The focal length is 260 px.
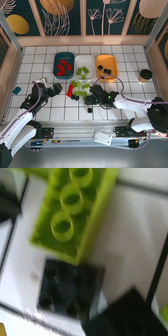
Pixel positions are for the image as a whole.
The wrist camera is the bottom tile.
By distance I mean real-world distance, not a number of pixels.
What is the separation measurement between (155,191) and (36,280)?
92 millimetres

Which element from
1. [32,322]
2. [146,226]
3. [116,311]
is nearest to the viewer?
[116,311]

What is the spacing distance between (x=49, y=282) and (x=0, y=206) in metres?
0.054

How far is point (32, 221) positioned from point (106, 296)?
6.9cm

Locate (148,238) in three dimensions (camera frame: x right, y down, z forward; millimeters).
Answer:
(37, -8, 149)

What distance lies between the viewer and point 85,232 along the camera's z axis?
0.135m

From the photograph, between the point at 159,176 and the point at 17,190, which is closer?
the point at 159,176

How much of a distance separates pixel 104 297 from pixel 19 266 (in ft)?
0.198

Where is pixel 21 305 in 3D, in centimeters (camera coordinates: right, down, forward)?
(-4.1, 3.5, 17.3)

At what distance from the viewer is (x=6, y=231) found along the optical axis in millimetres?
178

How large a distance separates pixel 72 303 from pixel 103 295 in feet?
0.082

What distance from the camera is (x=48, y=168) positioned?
0.158 meters

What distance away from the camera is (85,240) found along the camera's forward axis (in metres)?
0.137

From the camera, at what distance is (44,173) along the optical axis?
0.160 meters

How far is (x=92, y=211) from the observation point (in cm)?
13.5

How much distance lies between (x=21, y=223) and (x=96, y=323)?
88 millimetres

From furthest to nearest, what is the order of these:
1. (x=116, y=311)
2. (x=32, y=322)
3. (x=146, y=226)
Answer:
(x=32, y=322) → (x=146, y=226) → (x=116, y=311)

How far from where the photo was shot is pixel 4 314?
0.581ft

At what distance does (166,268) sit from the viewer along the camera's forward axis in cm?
14.5

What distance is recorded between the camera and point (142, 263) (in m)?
0.149

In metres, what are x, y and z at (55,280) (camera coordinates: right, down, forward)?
(-0.016, 0.016, 0.143)

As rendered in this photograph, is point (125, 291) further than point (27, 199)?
No

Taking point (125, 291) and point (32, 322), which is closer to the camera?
point (125, 291)
